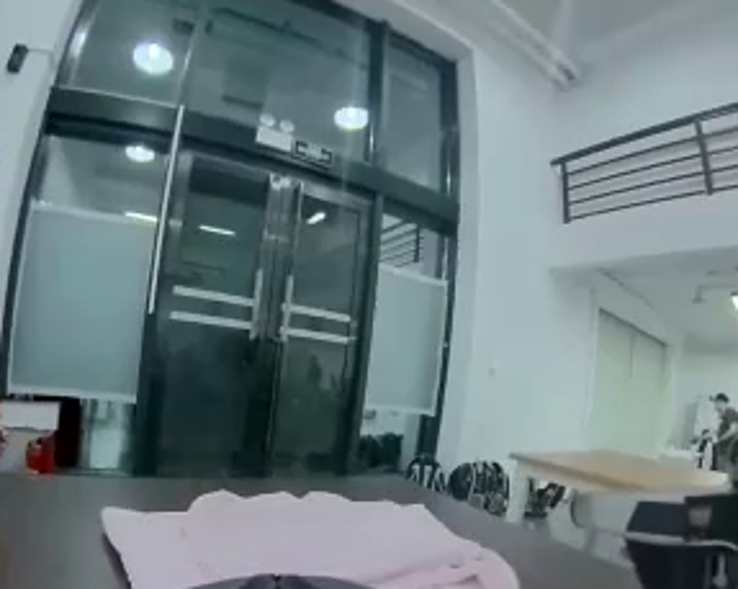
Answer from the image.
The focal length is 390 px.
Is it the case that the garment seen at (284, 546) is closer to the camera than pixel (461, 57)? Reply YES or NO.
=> YES.
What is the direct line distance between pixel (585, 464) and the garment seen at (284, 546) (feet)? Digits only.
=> 4.8
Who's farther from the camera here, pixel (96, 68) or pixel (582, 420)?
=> pixel (582, 420)
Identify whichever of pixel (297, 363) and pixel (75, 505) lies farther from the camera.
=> pixel (297, 363)
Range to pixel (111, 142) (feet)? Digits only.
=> 7.5
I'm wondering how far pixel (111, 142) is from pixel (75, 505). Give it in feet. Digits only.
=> 8.9
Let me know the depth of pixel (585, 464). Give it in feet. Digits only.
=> 4.7
